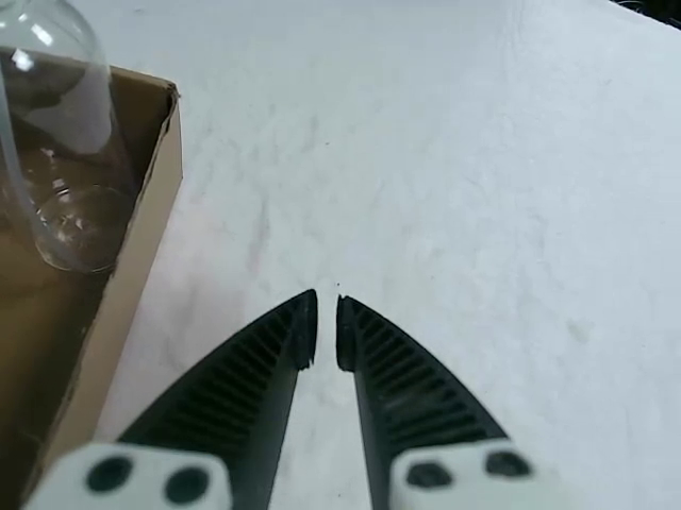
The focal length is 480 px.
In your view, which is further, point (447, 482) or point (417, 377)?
point (417, 377)

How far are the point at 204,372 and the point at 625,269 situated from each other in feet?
0.762

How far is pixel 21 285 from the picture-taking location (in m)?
0.172

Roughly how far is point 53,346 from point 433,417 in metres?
0.139

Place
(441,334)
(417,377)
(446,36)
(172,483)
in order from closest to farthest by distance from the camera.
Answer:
(172,483) → (417,377) → (441,334) → (446,36)

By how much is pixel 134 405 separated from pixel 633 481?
194 mm

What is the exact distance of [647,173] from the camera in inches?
11.87

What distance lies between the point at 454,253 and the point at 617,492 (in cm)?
11.7

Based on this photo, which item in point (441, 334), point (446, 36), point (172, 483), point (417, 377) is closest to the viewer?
point (172, 483)

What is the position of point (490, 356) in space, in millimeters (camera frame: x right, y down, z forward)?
(59, 44, 207)

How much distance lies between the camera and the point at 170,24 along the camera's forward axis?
0.870 feet

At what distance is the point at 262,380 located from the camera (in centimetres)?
10.1

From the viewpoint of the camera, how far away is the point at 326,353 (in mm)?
190

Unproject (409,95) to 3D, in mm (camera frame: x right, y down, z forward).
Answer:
(34, -95, 285)

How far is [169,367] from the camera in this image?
173 mm

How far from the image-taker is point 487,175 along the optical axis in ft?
0.870

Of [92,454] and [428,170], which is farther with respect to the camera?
[428,170]

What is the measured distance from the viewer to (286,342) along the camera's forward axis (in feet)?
0.373

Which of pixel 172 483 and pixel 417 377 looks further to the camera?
pixel 417 377

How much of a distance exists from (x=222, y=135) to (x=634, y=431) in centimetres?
22.9

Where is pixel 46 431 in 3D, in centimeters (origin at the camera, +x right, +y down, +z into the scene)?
(-9.7, 5.6, 15.2)

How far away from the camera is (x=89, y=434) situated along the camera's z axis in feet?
0.490

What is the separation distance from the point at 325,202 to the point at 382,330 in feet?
0.396
